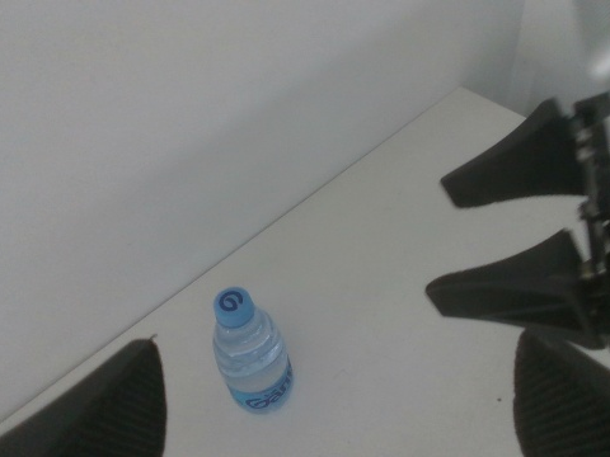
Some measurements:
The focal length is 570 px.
is the spot at [595, 292] behind the spot at [45, 357] depth-wise
Reply YES or NO.
Answer:
NO.
Is the spot at [528, 43] more than 70 inches from where the picture was taken? Reply YES or NO.
Answer:
NO.
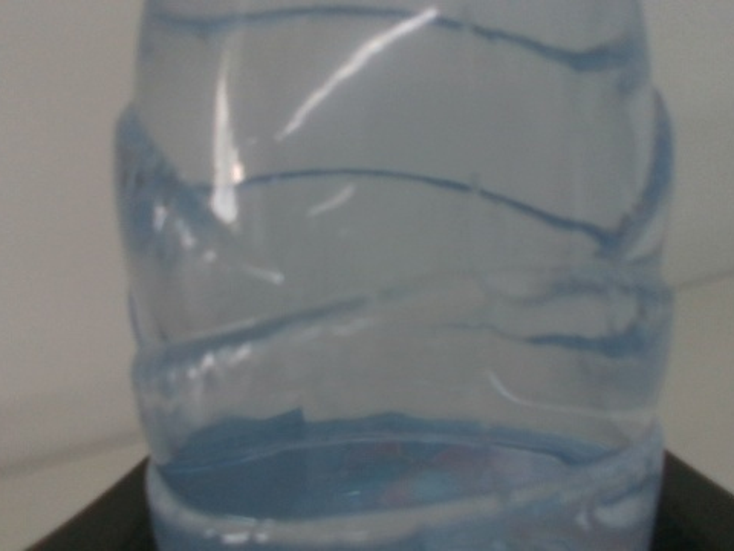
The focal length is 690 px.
is the spot at [661, 380] behind the spot at [211, 115] depth-wise
Reply YES or NO.
Answer:
YES.
Is the spot at [598, 492] more than 3.2 inches from where the picture was taken? Reply YES or NO.
Answer:
YES.
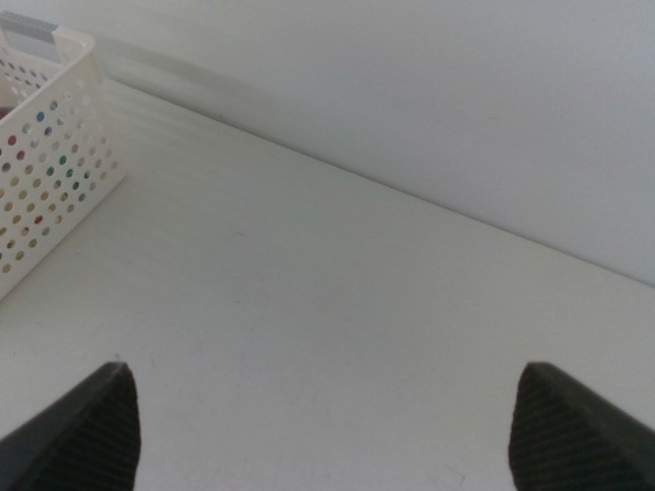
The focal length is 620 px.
is the spot at [393, 300] behind the spot at [528, 75] depth-wise
Reply YES or NO.
Answer:
YES.
Is the spot at [236, 273] more than 10 inches from where the picture was taken? Reply YES or NO.
Answer:
YES.
